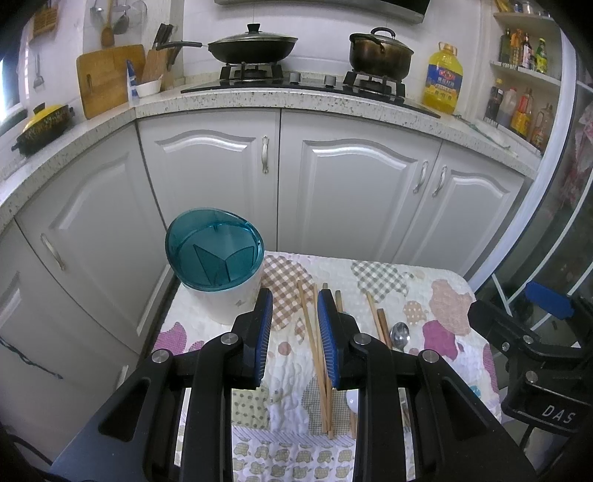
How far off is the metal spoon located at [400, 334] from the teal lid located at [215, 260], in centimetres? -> 29.9 centimetres
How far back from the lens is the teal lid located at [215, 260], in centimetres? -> 29.0 centimetres
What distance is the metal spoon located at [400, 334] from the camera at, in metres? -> 0.311 metres
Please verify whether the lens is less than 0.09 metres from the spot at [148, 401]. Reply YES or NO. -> YES
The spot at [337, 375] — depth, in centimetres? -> 6.8 centimetres
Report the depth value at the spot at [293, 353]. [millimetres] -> 298 millimetres
